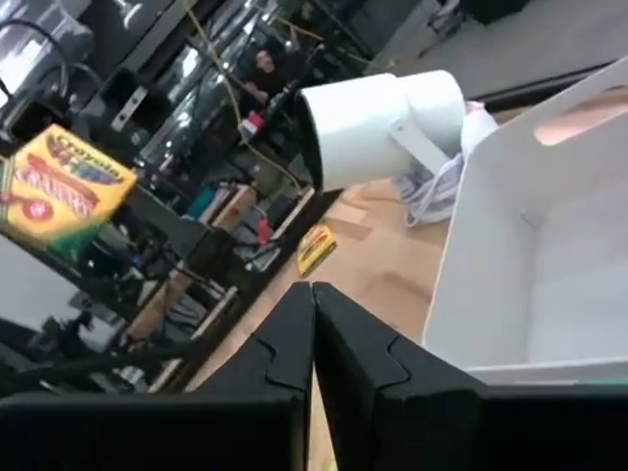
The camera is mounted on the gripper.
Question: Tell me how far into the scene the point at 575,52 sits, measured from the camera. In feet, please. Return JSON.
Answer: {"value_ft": 7.4}

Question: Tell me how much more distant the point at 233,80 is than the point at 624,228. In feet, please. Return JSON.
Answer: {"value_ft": 14.5}

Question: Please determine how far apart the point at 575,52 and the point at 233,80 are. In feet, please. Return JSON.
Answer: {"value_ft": 11.2}

